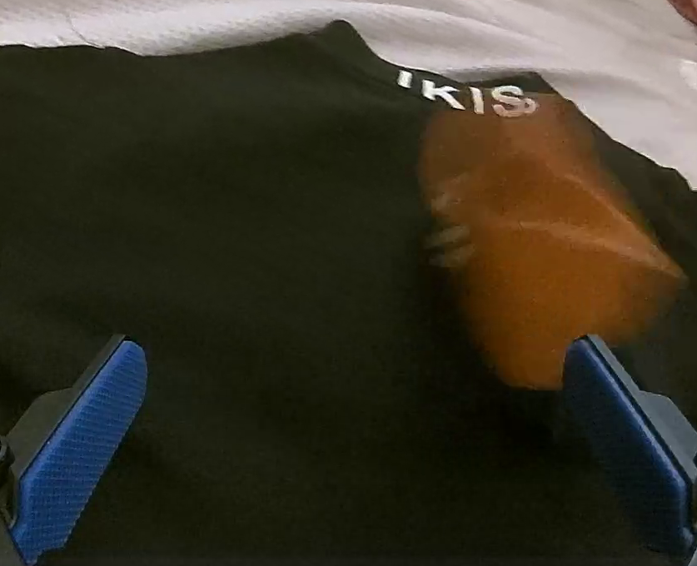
estimated depth of the black sweater at (x=202, y=255):
16.5 cm
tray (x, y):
not in view
